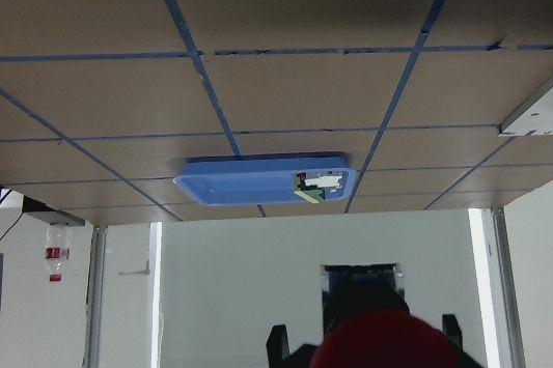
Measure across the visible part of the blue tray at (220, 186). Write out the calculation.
True span ~ 33.5 cm
Edges: (177, 184), (355, 177)
Span in pixels = sqrt((355 - 177)**2 + (184 - 177)**2) = 178 px
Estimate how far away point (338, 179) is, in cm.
91.4
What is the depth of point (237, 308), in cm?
240.5
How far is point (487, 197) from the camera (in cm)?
132.2
